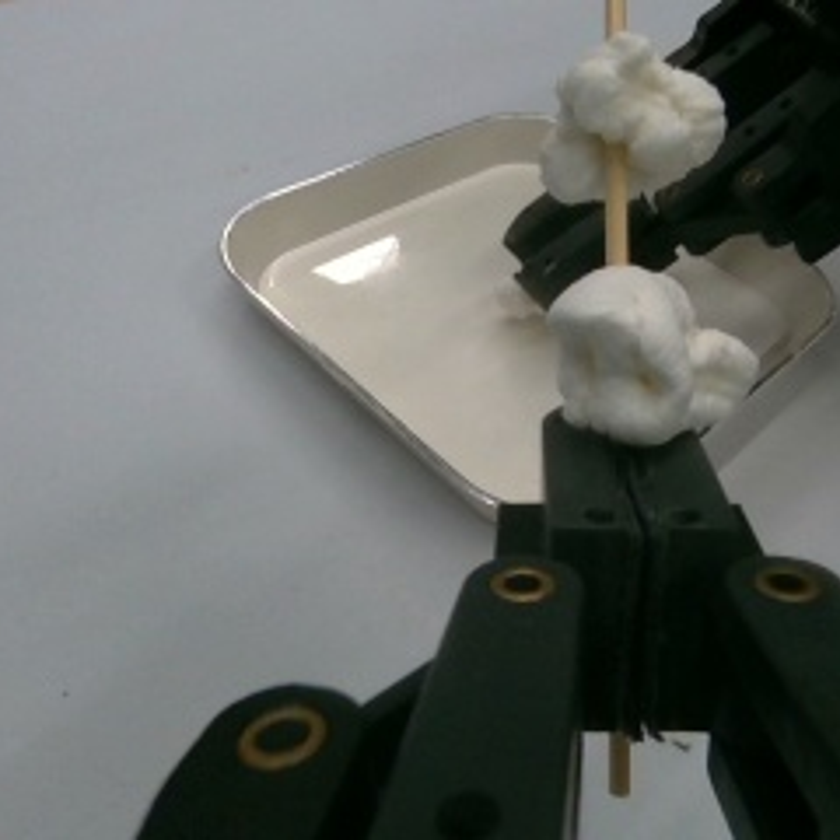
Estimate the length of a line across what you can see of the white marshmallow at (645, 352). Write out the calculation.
True span ≈ 2.1 cm
Opposite edges: (577, 425), (690, 305)
Span in pixels = √((690 - 577)² + (425 - 305)²) = 165 px
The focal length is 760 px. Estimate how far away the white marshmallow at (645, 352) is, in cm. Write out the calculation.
Distance = focal length × true span / span in pixels = 760 × 2.1 / 165 = 9.7 cm
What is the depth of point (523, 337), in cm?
23.3
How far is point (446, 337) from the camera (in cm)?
22.9
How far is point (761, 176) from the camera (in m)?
0.196
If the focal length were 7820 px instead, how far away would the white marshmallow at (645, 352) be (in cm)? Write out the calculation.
Distance = focal length × true span / span in pixels = 7820 × 2.1 / 165 = 99.5 cm
